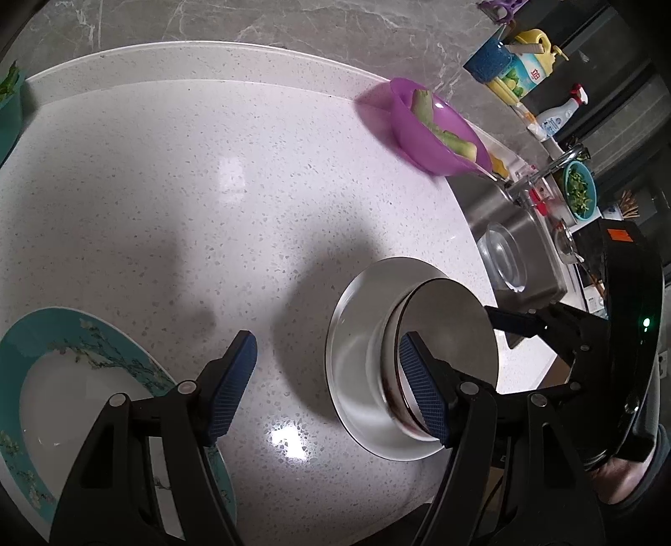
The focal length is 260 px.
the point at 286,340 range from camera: 18 cm
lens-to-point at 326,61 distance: 27 cm
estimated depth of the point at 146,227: 16 cm
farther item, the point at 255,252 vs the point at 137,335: the point at 255,252
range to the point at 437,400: 7 cm
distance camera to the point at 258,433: 14 cm
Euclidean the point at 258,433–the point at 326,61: 42 cm
